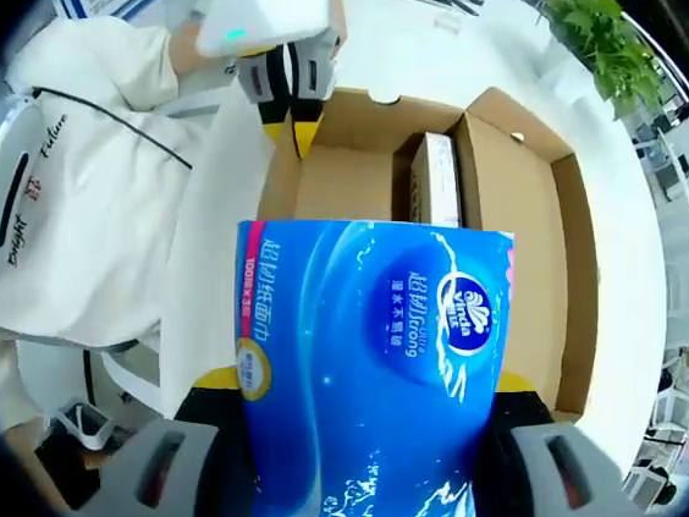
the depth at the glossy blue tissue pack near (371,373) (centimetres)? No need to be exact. The camera is 6 cm from the glossy blue tissue pack near (371,373).
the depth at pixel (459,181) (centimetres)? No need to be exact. The camera is 20 cm from pixel (459,181).
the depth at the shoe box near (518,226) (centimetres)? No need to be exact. The camera is 18 cm from the shoe box near (518,226).
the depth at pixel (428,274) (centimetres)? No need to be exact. The camera is 7 cm from pixel (428,274).
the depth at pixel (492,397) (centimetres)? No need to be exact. The camera is 6 cm from pixel (492,397).
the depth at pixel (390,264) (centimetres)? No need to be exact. The camera is 7 cm from pixel (390,264).
